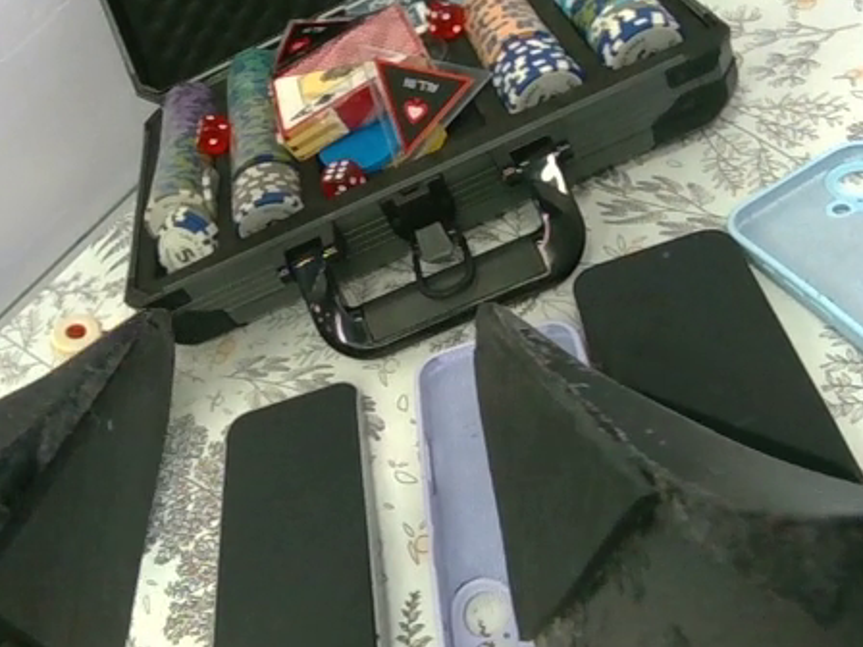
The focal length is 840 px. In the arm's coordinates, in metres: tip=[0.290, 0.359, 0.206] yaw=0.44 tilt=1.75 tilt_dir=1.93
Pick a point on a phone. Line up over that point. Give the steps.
Phone: pixel (295, 601)
Where the gripper would land: below the image
Error right in the image ≈ -0.102 m
Error up in the image ≈ 0.055 m
Image right, in the arm's axes = (cos(yaw), sin(yaw)) = (cos(0.44), sin(0.44)) = (0.905, 0.426)
Image up, in the arm's axes = (-sin(yaw), cos(yaw)) = (-0.426, 0.905)
Move = error right · image right + error up · image up = -0.102 · (0.905, 0.426) + 0.055 · (-0.426, 0.905) = (-0.116, 0.006) m
New position = tip + move = (0.290, 0.359) + (-0.116, 0.006) = (0.174, 0.365) m
Length of the move = √((-0.116)² + 0.006²) = 0.116 m
Lined up before moving (within 0.02 m)? 0.116 ≥ 0.02, so no
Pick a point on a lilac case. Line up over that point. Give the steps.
Lilac case: pixel (467, 534)
Where the gripper would land: below the image
Error right in the image ≈ -0.032 m
Error up in the image ≈ 0.070 m
Image right, in the arm's axes = (cos(yaw), sin(yaw)) = (cos(0.44), sin(0.44)) = (0.905, 0.426)
Image up, in the arm's axes = (-sin(yaw), cos(yaw)) = (-0.426, 0.905)
Move = error right · image right + error up · image up = -0.032 · (0.905, 0.426) + 0.070 · (-0.426, 0.905) = (-0.059, 0.050) m
New position = tip + move = (0.290, 0.359) + (-0.059, 0.050) = (0.231, 0.409) m
Length of the move = √((-0.059)² + 0.050²) = 0.077 m
Lined up before moving (within 0.02 m)? 0.077 ≥ 0.02, so no
